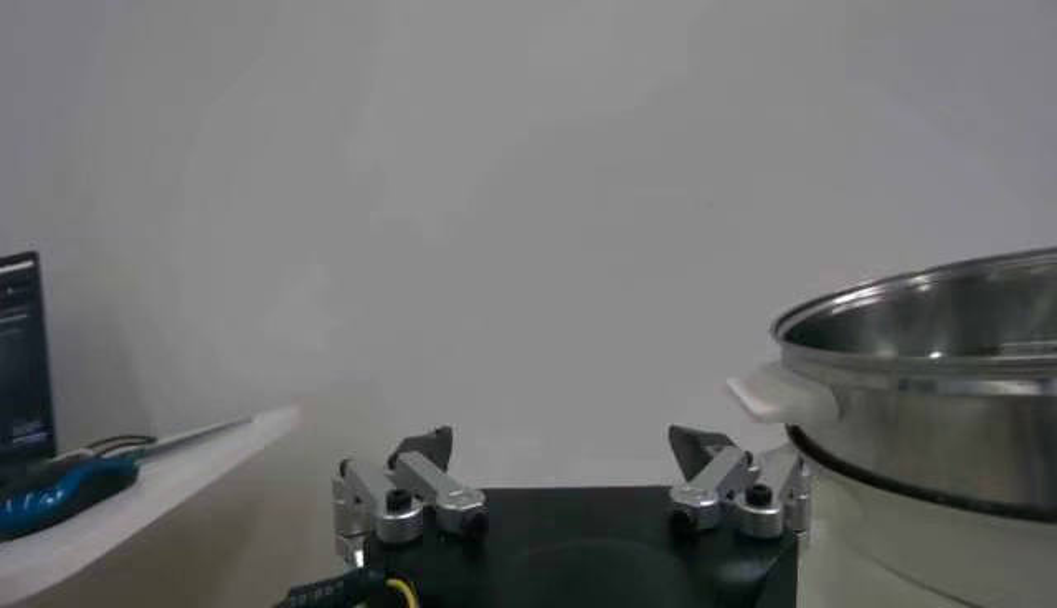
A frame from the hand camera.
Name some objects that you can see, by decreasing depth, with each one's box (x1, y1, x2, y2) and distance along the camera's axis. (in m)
- black laptop: [0, 253, 56, 484], 0.618 m
- blue screwdriver: [0, 418, 251, 540], 0.370 m
- white electric cooker: [728, 249, 1057, 608], 0.248 m
- stainless steel pot: [730, 248, 1057, 520], 0.240 m

